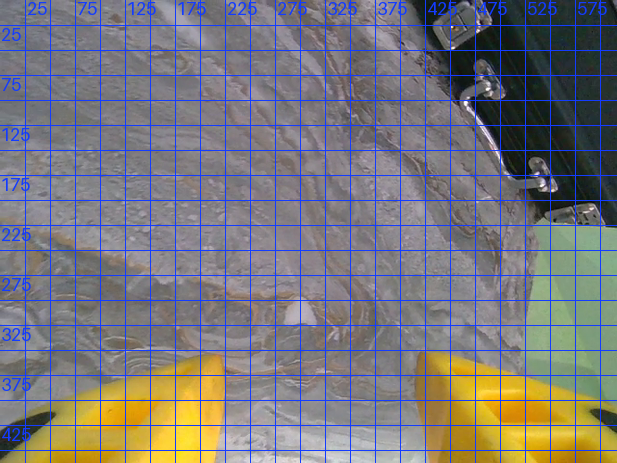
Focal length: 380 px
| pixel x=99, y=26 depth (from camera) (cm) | 19.0 |
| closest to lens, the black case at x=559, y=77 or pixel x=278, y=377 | pixel x=278, y=377 |
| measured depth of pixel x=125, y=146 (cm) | 18.8 |
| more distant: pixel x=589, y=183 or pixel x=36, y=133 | pixel x=589, y=183 |
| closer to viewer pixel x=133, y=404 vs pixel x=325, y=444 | pixel x=133, y=404 |
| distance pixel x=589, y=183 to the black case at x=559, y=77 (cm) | 9.0 |
